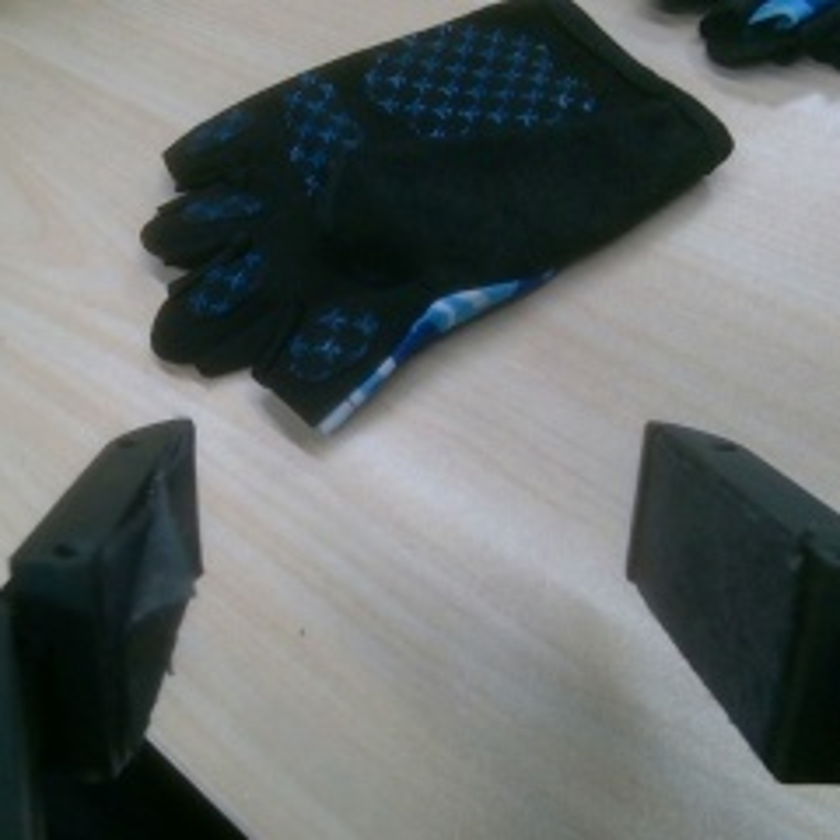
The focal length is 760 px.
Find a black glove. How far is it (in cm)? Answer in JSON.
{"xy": [428, 194], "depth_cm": 16.6}
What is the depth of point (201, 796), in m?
0.121
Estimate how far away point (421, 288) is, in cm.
15.9
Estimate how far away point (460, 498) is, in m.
0.138
